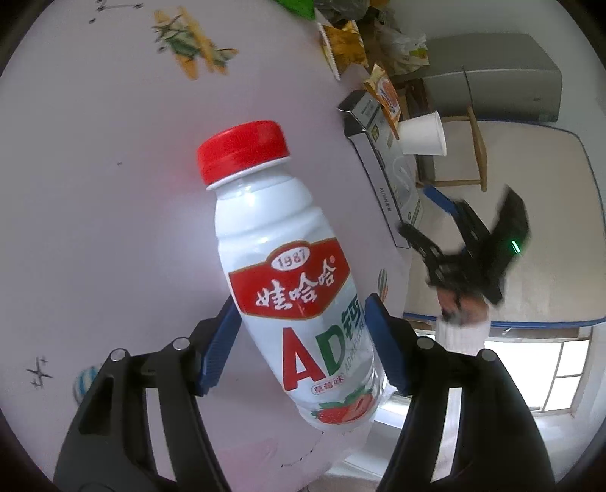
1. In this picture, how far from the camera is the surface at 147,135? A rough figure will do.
Approximately 0.08m.
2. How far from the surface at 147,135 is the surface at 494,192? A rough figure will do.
Approximately 1.70m.
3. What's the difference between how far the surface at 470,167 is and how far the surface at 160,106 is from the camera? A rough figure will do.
Approximately 1.15m.
